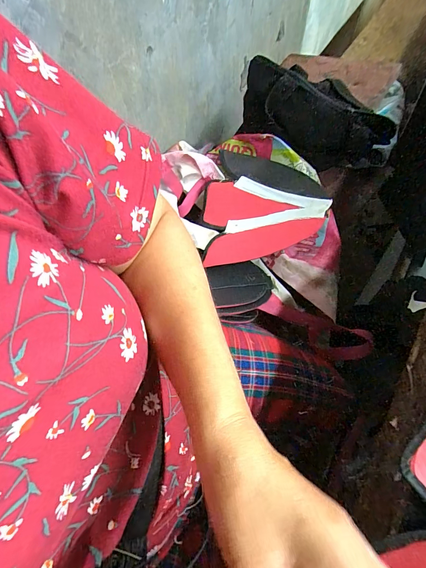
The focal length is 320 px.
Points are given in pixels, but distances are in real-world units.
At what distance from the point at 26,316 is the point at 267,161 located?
50.5 cm

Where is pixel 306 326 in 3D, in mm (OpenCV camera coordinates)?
(159, 73, 541)

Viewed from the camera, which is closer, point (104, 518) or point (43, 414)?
point (43, 414)

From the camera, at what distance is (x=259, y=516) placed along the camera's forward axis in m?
0.160

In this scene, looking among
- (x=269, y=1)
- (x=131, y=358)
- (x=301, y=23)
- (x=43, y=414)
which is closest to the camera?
(x=43, y=414)

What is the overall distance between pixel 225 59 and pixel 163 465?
66.1cm

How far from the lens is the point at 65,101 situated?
169mm

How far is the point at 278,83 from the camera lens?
0.530m

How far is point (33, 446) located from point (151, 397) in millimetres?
123

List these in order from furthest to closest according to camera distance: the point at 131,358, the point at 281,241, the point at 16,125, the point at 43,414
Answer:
1. the point at 281,241
2. the point at 131,358
3. the point at 43,414
4. the point at 16,125

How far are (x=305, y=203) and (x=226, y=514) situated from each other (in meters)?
0.474

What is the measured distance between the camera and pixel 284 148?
0.551 metres

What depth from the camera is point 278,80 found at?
1.725 feet

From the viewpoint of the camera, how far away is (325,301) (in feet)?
1.694

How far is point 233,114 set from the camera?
730 mm

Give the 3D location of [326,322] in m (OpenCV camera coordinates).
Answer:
(0.191, 0.064, 0.538)

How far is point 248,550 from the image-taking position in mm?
154

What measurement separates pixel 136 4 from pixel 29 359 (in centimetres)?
44.5

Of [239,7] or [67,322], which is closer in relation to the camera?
[67,322]

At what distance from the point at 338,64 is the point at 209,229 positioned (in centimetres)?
60.0

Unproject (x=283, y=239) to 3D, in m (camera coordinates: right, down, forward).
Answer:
(0.117, -0.074, 0.528)

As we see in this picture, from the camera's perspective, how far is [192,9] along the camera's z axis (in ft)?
1.542

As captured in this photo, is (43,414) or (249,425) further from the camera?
(249,425)
